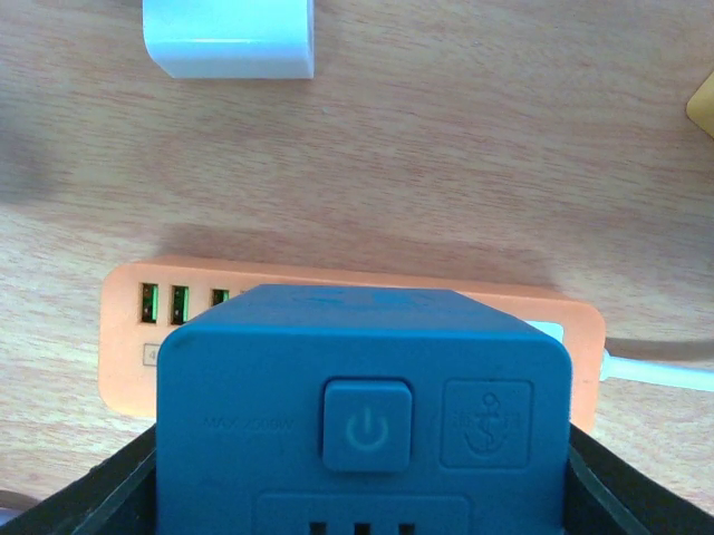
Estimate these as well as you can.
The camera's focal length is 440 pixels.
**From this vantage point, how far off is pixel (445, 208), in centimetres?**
16.4 centimetres

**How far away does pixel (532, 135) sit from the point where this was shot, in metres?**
0.163 metres

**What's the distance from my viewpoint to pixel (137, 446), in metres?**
0.079 metres

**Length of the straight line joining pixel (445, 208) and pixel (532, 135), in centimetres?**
4.3 centimetres

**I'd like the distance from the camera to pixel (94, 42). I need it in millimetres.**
158 millimetres

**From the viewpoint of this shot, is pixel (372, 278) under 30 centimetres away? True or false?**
true

